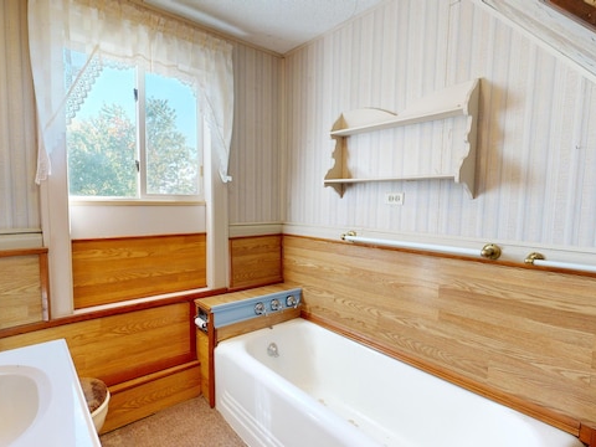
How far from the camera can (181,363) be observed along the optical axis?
2.07 meters

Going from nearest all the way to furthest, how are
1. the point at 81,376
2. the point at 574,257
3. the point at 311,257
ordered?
the point at 574,257 < the point at 81,376 < the point at 311,257

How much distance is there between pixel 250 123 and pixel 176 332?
62.8 inches

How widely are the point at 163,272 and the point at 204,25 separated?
1.66 m

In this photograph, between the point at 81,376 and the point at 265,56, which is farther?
the point at 265,56

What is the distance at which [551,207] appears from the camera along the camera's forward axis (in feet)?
4.69

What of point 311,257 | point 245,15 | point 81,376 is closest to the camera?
point 81,376

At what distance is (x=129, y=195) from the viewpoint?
1902 millimetres

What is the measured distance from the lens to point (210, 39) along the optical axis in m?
2.08

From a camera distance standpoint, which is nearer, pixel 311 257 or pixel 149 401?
pixel 149 401

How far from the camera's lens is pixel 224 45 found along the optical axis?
2.16 m

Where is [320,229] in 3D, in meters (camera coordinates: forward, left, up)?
(2.35, -0.15, -0.04)

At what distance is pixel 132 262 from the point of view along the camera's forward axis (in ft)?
6.25

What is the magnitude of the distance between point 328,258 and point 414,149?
2.92ft

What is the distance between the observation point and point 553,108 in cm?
141

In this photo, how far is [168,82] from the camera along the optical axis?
79.9 inches

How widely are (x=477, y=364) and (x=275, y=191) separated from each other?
171 centimetres

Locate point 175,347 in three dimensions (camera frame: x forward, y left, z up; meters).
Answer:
(2.05, 0.83, -0.83)

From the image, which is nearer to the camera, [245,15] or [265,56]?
[245,15]

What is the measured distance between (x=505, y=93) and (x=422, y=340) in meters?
1.26

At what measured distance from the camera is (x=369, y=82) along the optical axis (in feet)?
6.63

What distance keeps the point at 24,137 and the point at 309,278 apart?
1.94 metres

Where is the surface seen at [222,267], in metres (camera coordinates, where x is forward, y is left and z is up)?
(2.28, 0.56, -0.32)
